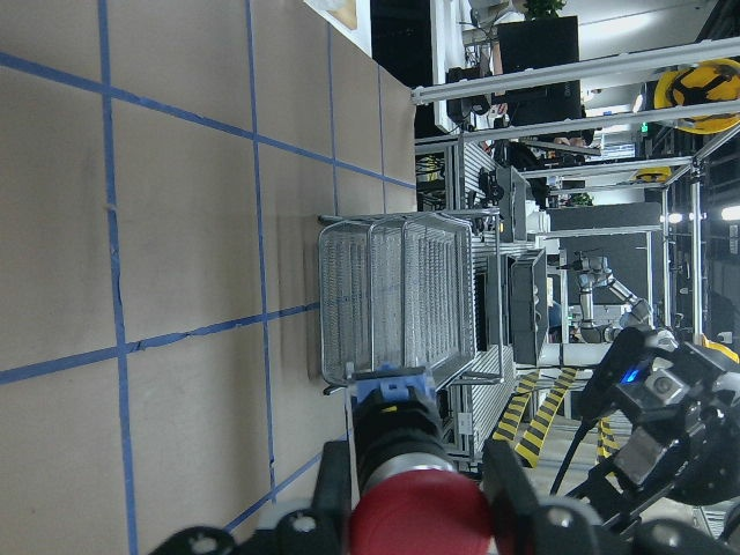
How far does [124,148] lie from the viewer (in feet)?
1.653

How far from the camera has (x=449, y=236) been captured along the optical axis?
3.246 feet

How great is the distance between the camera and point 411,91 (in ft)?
4.391

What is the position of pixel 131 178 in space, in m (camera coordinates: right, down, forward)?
(-0.230, -0.096, 0.511)

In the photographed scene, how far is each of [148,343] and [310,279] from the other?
337 millimetres

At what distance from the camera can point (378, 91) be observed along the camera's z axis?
1131 millimetres

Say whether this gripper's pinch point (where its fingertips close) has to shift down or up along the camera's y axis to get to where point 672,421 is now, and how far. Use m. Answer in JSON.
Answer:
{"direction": "down", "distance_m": 0.027}

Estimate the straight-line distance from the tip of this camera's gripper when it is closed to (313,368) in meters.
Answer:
0.694

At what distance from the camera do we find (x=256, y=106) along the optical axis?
708 mm

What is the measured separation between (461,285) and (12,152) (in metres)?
0.774

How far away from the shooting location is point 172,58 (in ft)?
1.853

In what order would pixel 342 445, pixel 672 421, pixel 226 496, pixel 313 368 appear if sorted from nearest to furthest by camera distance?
pixel 342 445, pixel 672 421, pixel 226 496, pixel 313 368

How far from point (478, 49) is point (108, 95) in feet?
7.229

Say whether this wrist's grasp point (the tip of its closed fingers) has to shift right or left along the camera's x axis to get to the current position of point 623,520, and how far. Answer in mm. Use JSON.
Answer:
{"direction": "right", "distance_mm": 137}

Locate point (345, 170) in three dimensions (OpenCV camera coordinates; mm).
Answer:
(-51, -196, 963)

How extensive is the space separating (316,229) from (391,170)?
0.393 meters

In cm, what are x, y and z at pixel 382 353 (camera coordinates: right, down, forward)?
(1.4, 11.2, 81.9)

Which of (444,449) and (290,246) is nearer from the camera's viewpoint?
(444,449)

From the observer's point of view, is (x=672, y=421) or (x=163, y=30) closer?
(x=672, y=421)

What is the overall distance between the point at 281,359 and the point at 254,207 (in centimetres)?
21.4

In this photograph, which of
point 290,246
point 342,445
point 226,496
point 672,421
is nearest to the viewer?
point 342,445

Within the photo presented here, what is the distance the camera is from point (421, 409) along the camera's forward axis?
0.170 m

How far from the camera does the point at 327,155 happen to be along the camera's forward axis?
35.40 inches

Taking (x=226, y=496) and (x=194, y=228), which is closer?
(x=194, y=228)

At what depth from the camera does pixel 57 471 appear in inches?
17.08

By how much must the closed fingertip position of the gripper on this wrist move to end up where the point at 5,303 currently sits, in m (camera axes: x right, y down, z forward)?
(-0.286, -0.040, 0.237)

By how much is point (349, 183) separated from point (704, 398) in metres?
0.750
